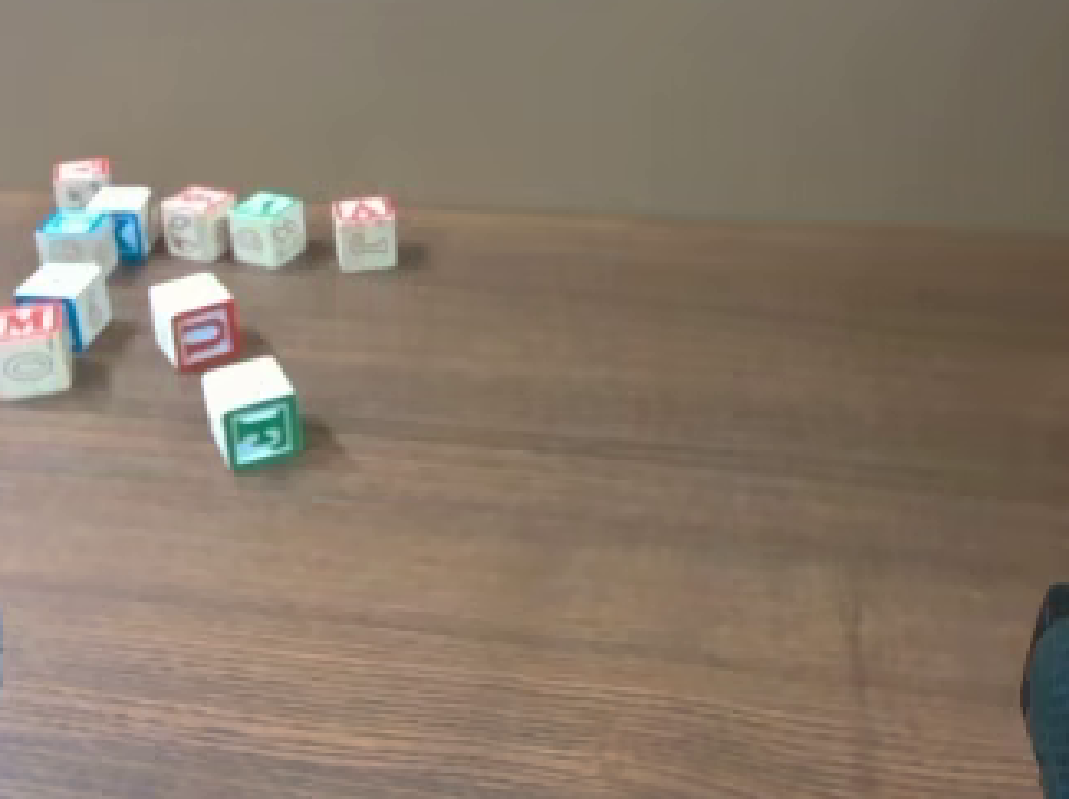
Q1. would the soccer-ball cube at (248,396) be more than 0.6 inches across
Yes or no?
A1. Yes.

